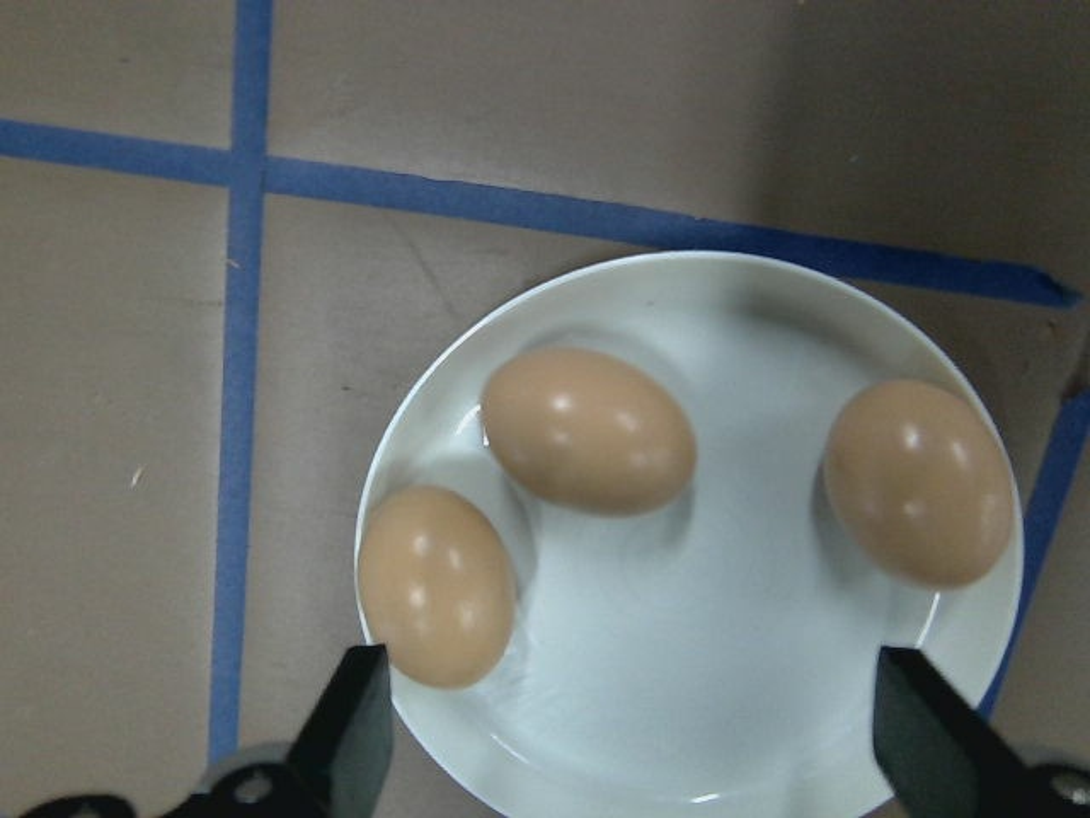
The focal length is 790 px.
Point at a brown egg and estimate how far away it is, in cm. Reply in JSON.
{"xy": [436, 578], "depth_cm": 20.2}
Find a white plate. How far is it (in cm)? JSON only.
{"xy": [687, 668], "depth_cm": 24.0}
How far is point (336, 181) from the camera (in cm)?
21.4
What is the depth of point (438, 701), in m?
0.24
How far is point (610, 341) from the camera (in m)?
0.21
